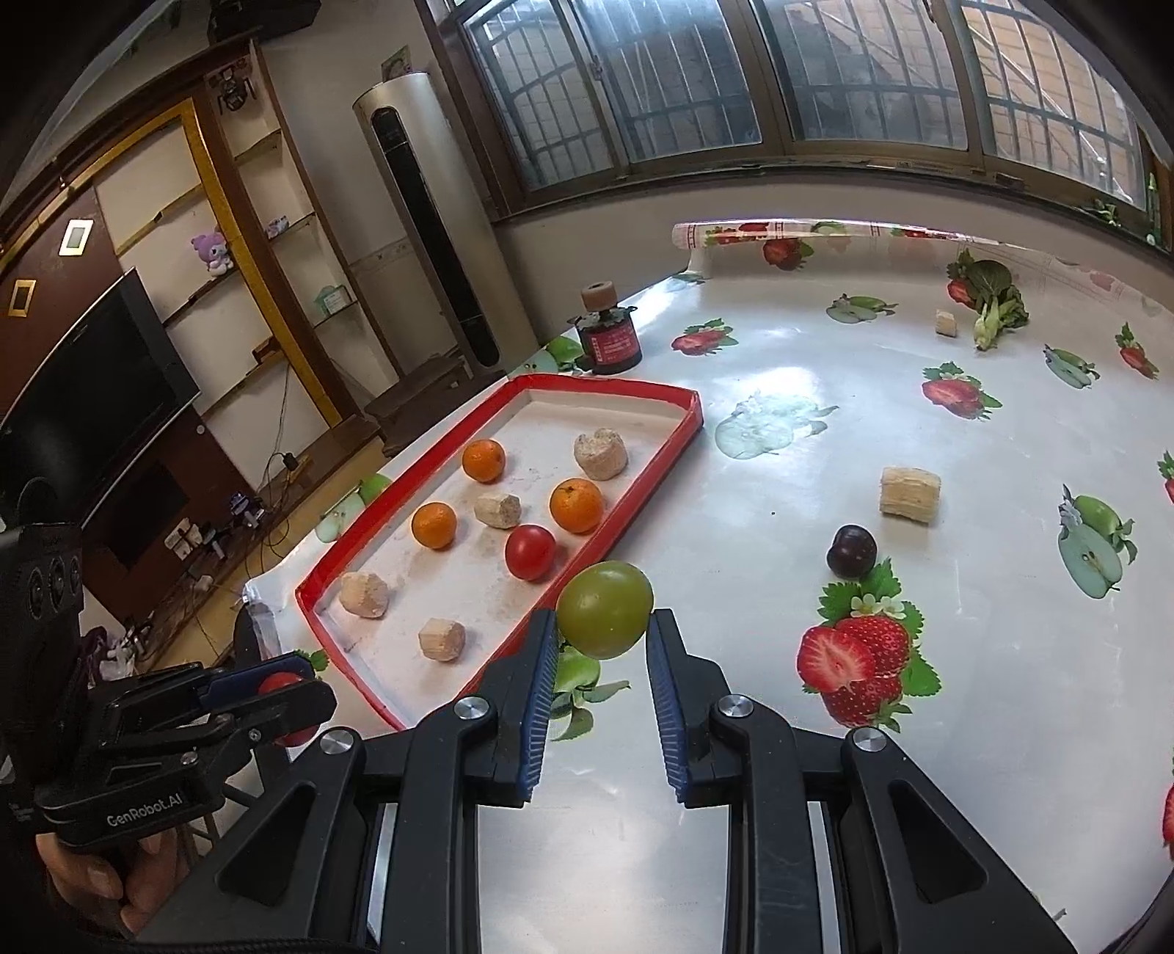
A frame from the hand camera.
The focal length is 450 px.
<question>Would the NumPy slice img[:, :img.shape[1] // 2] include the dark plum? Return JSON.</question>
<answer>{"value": "no"}</answer>
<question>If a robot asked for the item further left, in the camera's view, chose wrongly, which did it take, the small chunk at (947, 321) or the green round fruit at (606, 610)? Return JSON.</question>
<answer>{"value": "the small chunk"}</answer>
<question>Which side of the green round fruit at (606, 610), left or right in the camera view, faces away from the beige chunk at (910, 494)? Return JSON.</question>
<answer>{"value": "left"}</answer>
